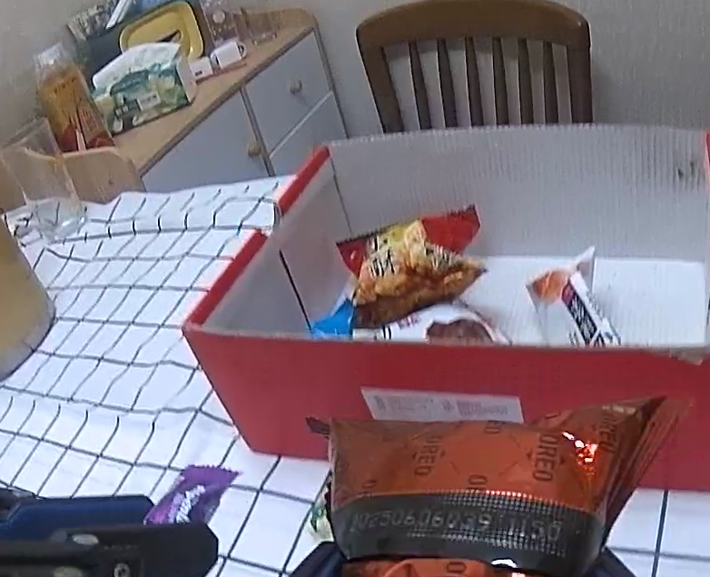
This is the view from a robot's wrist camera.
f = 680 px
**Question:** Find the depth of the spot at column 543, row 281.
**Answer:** 15.5 in.

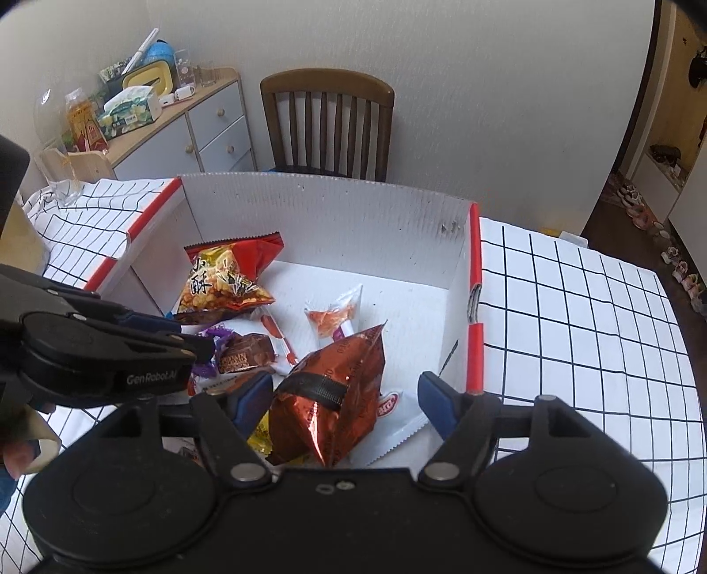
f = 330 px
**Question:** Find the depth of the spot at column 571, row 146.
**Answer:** 30.6 in.

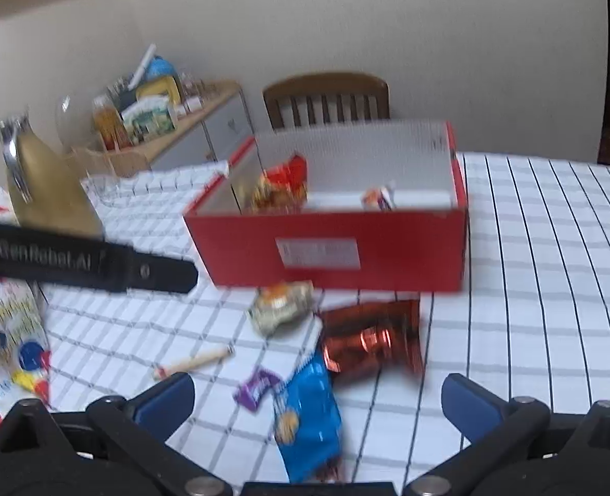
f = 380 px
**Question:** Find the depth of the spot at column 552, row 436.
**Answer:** 2.7 in.

